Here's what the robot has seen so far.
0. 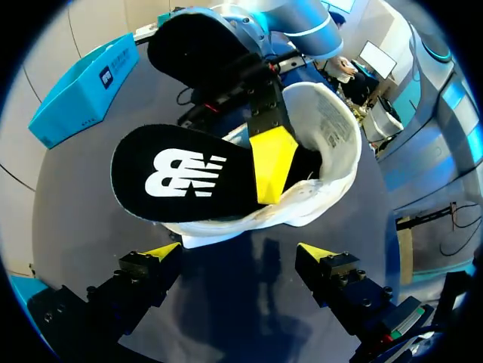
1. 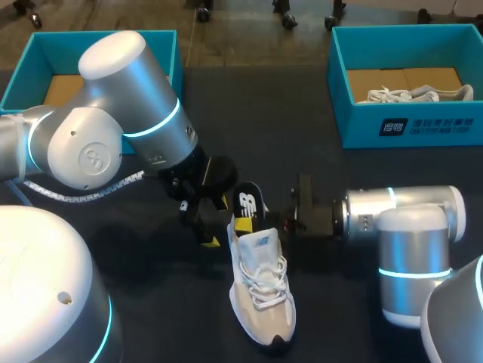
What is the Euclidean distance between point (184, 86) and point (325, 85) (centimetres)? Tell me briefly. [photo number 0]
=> Just about 40.8 centimetres.
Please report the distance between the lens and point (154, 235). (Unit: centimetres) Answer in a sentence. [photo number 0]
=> It's 18.7 centimetres away.
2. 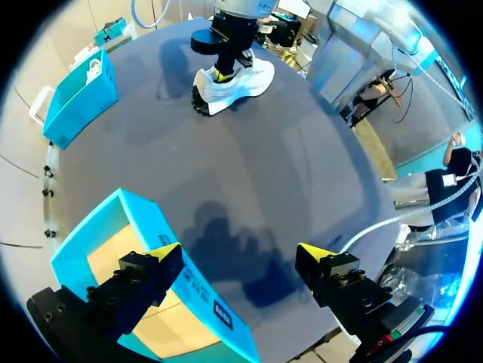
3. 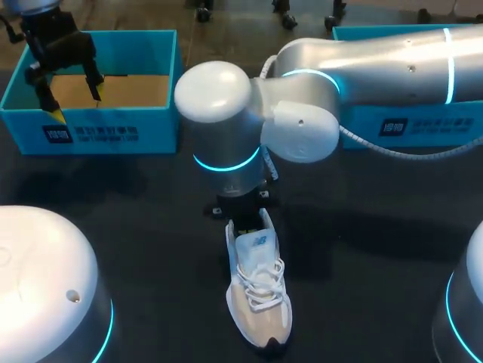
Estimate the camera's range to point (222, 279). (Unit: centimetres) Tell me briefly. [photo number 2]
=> Depth: 29.5 centimetres.
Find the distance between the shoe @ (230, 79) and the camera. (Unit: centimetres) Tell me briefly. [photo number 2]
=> 32.7 centimetres from the camera.
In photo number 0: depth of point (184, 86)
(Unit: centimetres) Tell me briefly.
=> Approximately 30.2 centimetres.
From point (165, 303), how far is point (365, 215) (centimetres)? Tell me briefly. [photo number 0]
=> About 35.5 centimetres.
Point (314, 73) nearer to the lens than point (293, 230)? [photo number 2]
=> nope
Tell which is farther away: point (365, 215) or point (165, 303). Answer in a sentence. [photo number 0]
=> Point (365, 215) is deeper.
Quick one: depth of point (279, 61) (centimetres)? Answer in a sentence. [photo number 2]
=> It's 49.9 centimetres away.
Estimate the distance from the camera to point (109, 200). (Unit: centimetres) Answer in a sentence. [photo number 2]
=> Its depth is about 17.4 centimetres.
